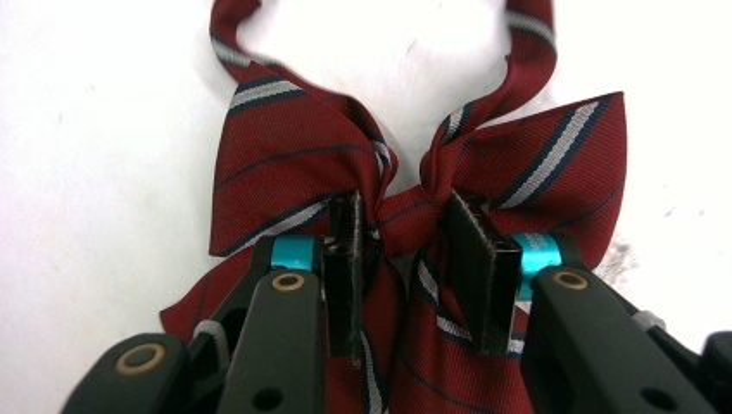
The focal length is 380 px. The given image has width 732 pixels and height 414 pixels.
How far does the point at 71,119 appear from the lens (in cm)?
12.9

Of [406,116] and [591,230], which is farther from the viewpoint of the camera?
[406,116]

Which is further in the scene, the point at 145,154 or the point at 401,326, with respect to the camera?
the point at 145,154

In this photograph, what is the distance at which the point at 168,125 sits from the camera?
0.128 meters

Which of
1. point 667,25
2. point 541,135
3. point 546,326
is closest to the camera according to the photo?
point 546,326

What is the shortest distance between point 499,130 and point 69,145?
0.140m

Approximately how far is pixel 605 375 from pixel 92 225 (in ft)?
0.483

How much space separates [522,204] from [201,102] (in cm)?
10.7

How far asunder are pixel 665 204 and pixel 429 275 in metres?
0.086

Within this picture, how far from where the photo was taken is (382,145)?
101 millimetres

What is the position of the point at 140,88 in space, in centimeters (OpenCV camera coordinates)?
(-7.7, -4.1, 12.9)

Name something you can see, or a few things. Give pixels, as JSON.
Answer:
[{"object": "striped bow tie", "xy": [517, 164]}]

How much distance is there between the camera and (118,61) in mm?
130

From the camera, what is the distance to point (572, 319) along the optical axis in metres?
0.059

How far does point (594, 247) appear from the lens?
9.5cm

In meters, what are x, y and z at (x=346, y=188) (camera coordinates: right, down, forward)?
(-0.005, -0.005, 0.099)

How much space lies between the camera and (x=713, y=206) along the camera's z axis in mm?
119

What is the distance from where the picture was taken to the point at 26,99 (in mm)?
130
